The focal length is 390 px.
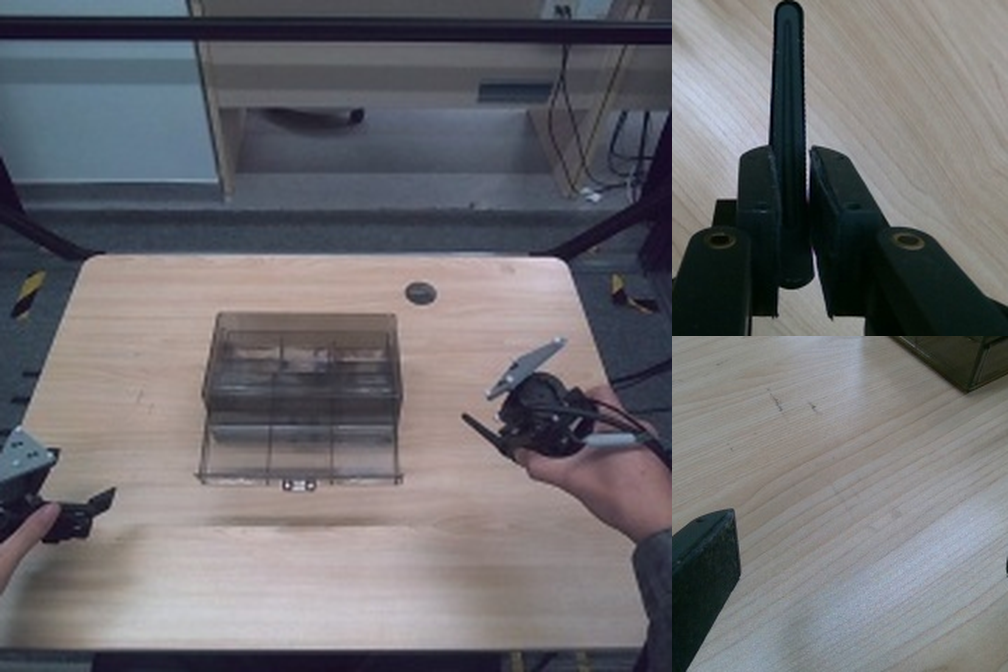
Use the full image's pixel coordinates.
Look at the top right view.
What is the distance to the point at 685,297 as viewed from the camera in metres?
0.054

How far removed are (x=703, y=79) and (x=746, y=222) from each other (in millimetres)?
169

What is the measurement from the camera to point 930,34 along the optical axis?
10.66 inches

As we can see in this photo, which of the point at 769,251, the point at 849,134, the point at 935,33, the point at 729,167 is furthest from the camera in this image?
the point at 935,33

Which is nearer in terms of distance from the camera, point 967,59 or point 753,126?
point 753,126

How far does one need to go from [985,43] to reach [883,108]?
8.9 cm

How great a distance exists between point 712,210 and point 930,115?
0.151m

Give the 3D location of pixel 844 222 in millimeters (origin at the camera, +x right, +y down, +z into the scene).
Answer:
(0, 10, 76)

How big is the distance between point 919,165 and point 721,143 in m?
0.125

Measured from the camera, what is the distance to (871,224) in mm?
78

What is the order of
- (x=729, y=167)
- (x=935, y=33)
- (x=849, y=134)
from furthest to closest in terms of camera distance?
(x=935, y=33)
(x=849, y=134)
(x=729, y=167)

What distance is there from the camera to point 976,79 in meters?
0.280

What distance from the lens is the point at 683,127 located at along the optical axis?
211 millimetres

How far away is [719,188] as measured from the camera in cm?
21.6

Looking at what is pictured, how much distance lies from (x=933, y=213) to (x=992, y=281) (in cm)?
5.7

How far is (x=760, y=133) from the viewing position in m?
0.226

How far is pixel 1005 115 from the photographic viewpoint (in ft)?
0.933

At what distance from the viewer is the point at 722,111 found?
219 mm

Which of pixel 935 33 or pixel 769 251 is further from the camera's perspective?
pixel 935 33

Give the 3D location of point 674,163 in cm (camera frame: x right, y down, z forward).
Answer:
(-9.4, -0.2, 20.8)

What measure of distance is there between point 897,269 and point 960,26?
0.251 meters

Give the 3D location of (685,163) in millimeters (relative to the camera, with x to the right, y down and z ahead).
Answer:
(-88, -2, 210)
